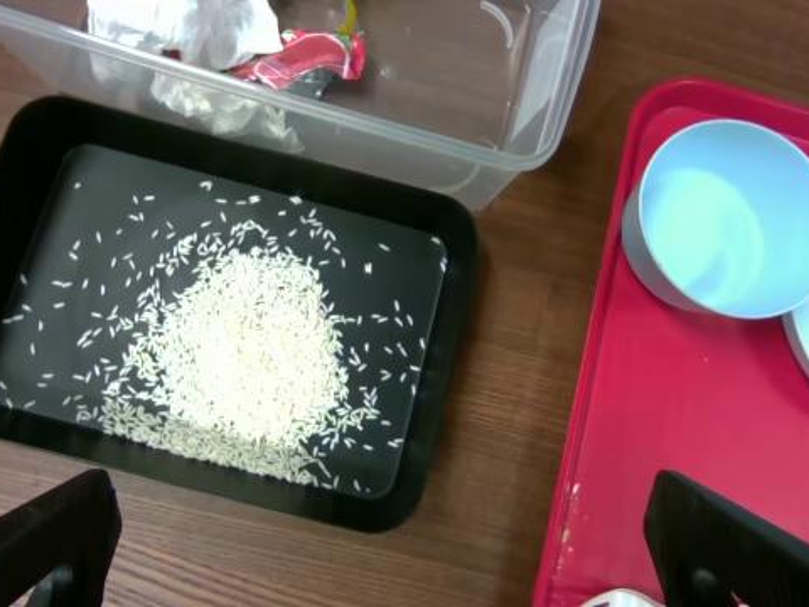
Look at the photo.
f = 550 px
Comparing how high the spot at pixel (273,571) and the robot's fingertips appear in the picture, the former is lower.
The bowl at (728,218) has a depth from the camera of 36.1 centimetres.
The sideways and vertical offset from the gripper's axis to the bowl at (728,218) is 22.7 centimetres to the right and 3.5 centimetres down.
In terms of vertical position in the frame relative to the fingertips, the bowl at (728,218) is further up.
